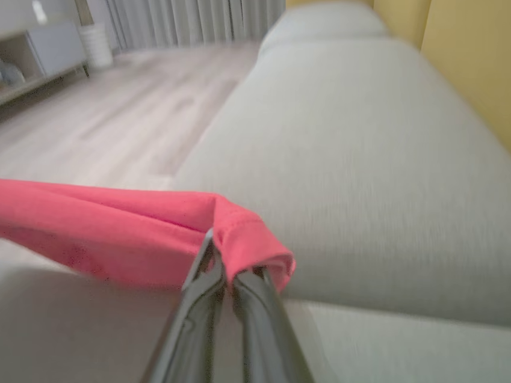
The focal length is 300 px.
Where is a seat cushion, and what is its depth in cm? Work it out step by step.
Location: (327, 20)
Edges: (270, 30), (377, 15)
Apparent size = √((377 - 270)² + (30 - 15)²) = 108 px
Actual size ≈ 52.6 cm
Depth = focal length × actual size / apparent size = 300 × 52.6 / 108 = 146.1 cm
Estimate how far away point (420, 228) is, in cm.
34.7
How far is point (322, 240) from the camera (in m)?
0.365
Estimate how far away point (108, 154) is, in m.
1.396
